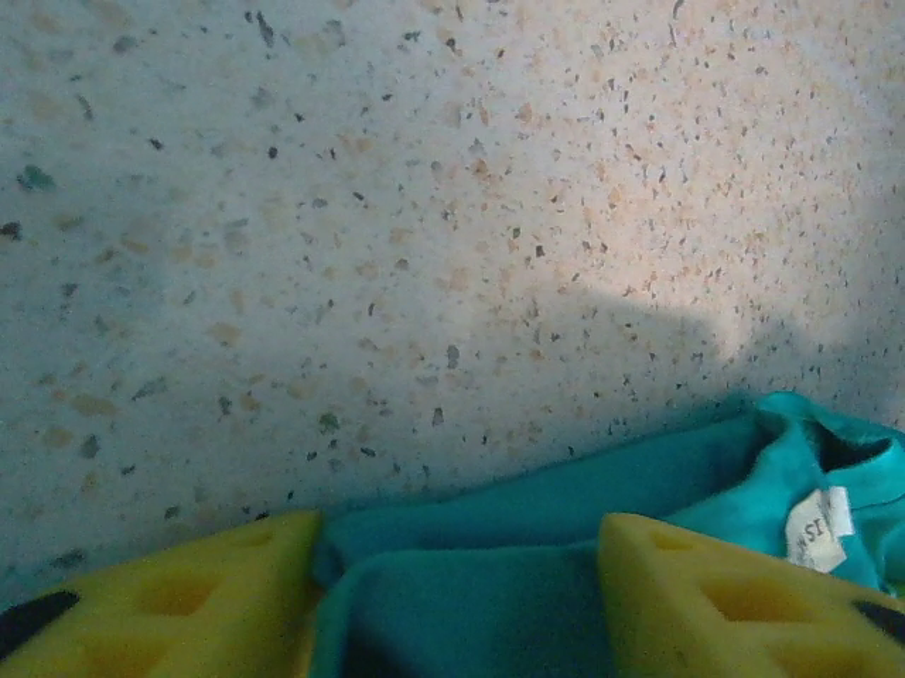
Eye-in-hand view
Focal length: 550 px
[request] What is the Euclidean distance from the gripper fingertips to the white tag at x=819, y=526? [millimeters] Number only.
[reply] 87
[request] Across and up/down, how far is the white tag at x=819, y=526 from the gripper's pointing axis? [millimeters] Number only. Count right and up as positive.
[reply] 81, -20
